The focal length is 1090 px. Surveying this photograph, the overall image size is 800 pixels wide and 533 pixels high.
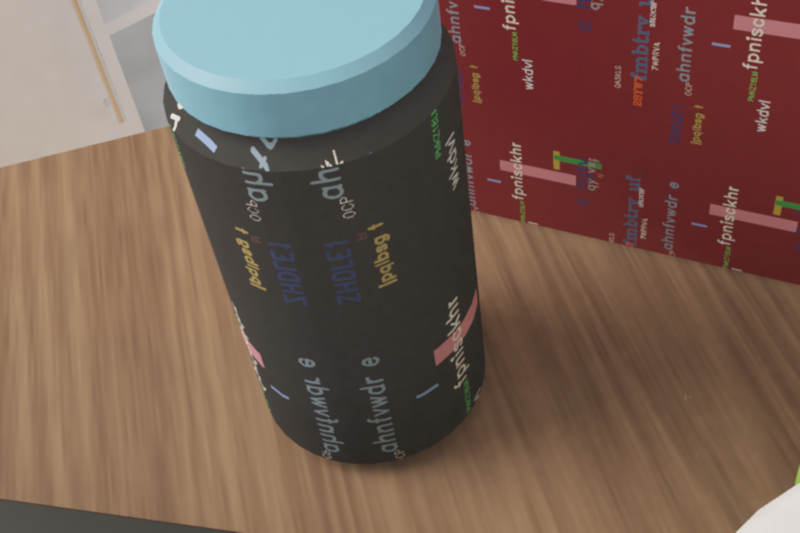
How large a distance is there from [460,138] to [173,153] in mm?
192

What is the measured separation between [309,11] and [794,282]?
18.8 cm

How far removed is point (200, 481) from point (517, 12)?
162mm

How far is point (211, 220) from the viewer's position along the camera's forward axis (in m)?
0.25

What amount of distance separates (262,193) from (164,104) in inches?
1.34

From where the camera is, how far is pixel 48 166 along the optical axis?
0.42m

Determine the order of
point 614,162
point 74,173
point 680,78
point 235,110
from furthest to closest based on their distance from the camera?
point 74,173 → point 614,162 → point 680,78 → point 235,110

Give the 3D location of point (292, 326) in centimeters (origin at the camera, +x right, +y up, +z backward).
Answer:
(-2.6, -1.5, -26.4)

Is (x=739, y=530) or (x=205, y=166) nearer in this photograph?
(x=739, y=530)

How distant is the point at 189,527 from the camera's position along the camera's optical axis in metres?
0.26

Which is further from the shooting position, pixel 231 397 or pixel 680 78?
pixel 231 397

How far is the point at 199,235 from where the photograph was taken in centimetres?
38.4

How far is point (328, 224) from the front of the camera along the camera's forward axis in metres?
0.24

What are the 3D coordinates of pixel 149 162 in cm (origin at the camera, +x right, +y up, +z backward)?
(-9.5, 3.9, -41.4)

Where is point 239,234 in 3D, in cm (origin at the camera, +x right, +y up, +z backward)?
(-3.6, 0.7, -24.5)

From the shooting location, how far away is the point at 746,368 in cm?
31.9

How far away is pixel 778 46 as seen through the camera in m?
0.28

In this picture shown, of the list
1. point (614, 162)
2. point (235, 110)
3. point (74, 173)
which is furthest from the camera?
point (74, 173)

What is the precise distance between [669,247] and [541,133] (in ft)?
0.18

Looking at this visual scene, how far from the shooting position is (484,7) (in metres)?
0.31

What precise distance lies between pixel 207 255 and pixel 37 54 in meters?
0.84

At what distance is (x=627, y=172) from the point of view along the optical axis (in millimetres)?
333
